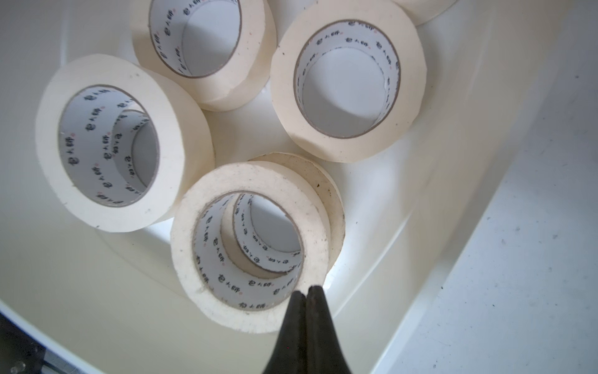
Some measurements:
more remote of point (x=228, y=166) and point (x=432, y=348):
point (x=432, y=348)
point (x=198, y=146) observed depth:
6.0 inches
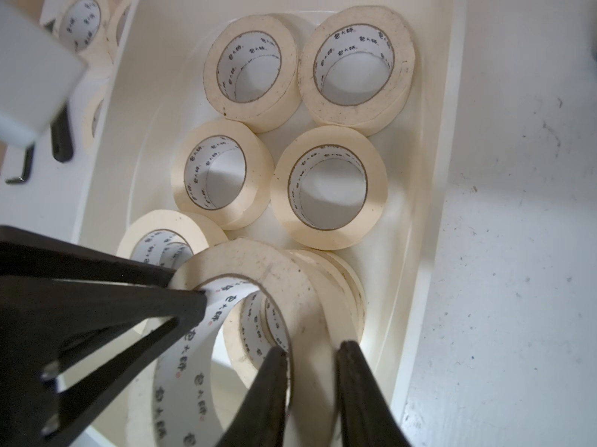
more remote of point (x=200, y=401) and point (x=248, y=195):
point (x=248, y=195)
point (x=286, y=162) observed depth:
10.3 inches
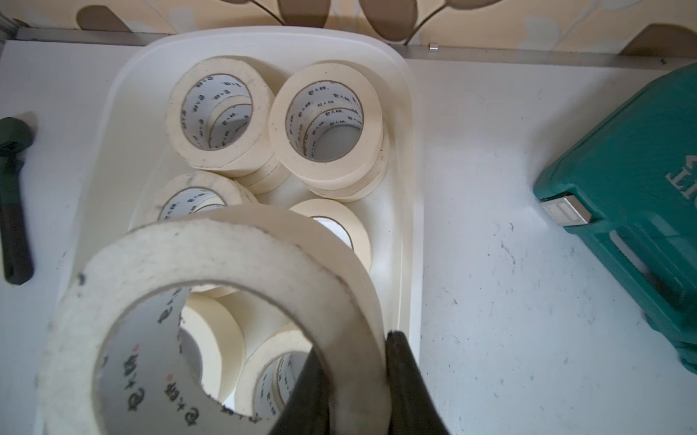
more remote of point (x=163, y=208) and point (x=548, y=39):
point (x=548, y=39)
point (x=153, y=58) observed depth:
10.6 inches
